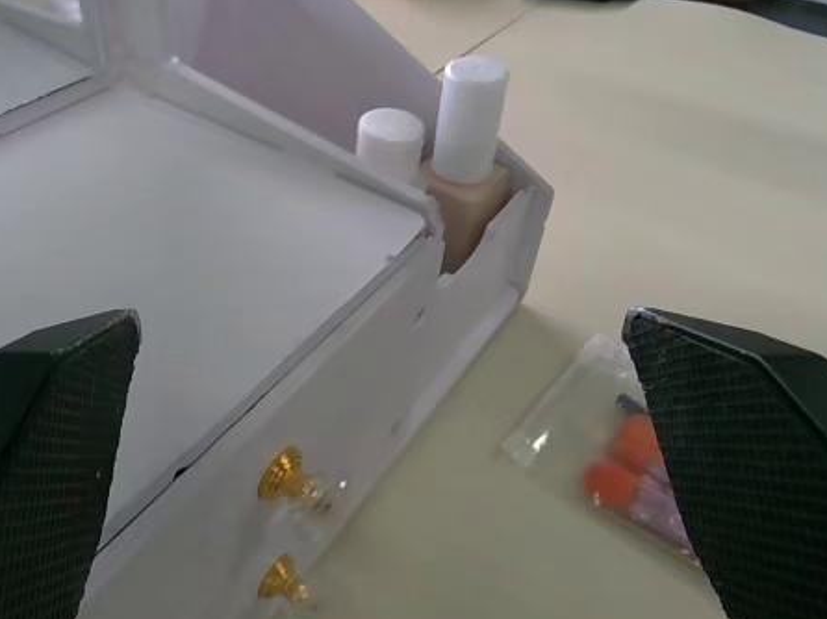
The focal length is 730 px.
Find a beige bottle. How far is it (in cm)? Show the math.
Location: (468, 184)
Opposite edges: (464, 58), (467, 258)
Span in pixels = √((467 - 464)² + (258 - 58)²) = 200 px
True span ≈ 7.8 cm
Distance from the camera = focal length × true span / span in pixels = 730 × 7.8 / 200 = 28.5 cm
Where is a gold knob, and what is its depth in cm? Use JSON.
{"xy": [282, 584], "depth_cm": 21.6}
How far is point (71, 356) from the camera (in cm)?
7.8
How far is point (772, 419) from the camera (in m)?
0.070
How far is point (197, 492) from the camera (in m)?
0.150
